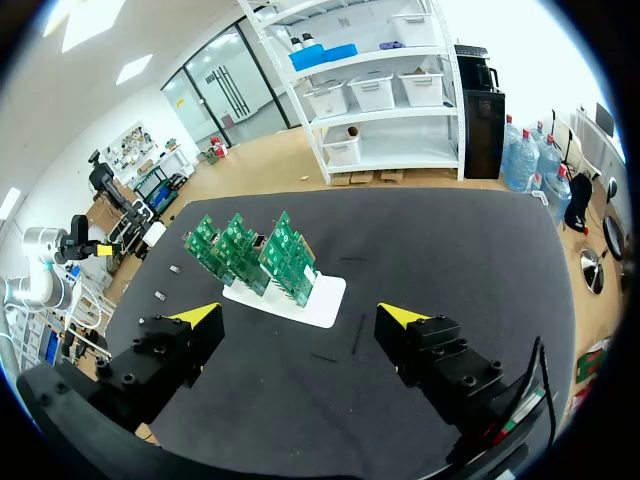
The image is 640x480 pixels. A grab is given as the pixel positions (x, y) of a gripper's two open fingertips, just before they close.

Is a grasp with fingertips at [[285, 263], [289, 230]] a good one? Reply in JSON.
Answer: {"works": false, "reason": "finger_hits_object"}

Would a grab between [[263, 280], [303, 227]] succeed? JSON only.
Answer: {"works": true}

